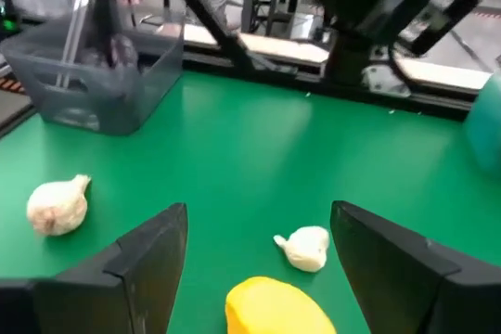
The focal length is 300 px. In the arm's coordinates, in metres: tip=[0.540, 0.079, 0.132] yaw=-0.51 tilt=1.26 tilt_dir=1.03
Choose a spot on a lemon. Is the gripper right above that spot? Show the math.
Lemon: at (277, 307)
Where the gripper would land: below the picture
Gap right in the picture ≈ 0.027 m
Gap up in the picture ≈ 0.009 m
Picture right, in the arm's axes = (cos(yaw), sin(yaw)) = (cos(-0.51), sin(-0.51)) = (0.873, -0.488)
Picture up, in the arm's axes = (-sin(yaw), cos(yaw)) = (0.488, 0.873)
Move = gap right · picture right + gap up · picture up = 0.027 · (0.873, -0.488) + 0.009 · (0.488, 0.873) = (0.028, -0.005) m
Target = tip + move = (0.540, 0.079) + (0.028, -0.005) = (0.568, 0.074) m
Length of the move = √(0.028² + (-0.005)²) = 0.028 m
Lined up (within 0.02 m)? 0.028 ≥ 0.02, so no
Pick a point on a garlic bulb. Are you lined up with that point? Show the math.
Garlic bulb: at (306, 250)
Where the gripper would land: below the picture
Gap right in the picture ≈ 0.060 m
Gap up in the picture ≈ 0.065 m
Picture right, in the arm's axes = (cos(yaw), sin(yaw)) = (cos(-0.51), sin(-0.51)) = (0.873, -0.488)
Picture up, in the arm's axes = (-sin(yaw), cos(yaw)) = (0.488, 0.873)
Move = gap right · picture right + gap up · picture up = 0.060 · (0.873, -0.488) + 0.065 · (0.488, 0.873) = (0.084, 0.027) m
Target = tip + move = (0.540, 0.079) + (0.084, 0.027) = (0.624, 0.106) m
Length of the move = √(0.084² + 0.027²) = 0.088 m
Lined up (within 0.02 m)? 0.088 ≥ 0.02, so no
